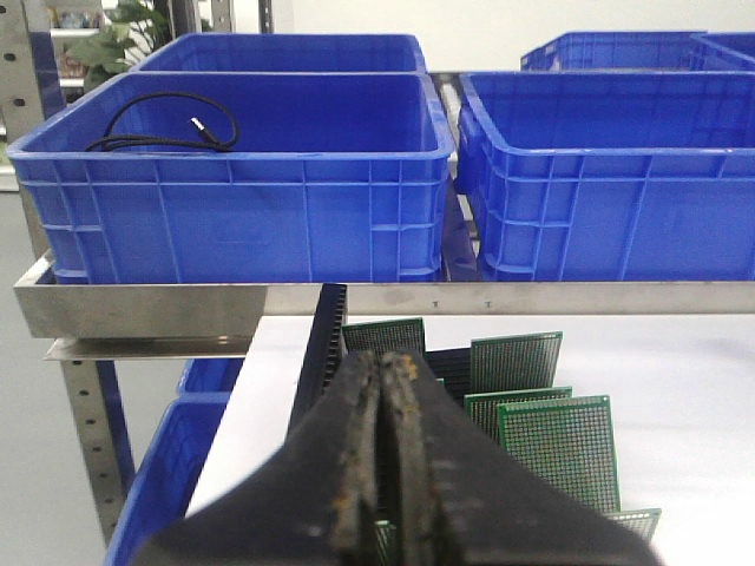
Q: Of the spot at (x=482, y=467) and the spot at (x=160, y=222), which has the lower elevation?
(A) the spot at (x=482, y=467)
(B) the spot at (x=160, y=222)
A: B
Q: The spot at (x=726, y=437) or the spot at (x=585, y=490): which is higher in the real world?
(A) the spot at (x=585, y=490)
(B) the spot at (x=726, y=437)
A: A
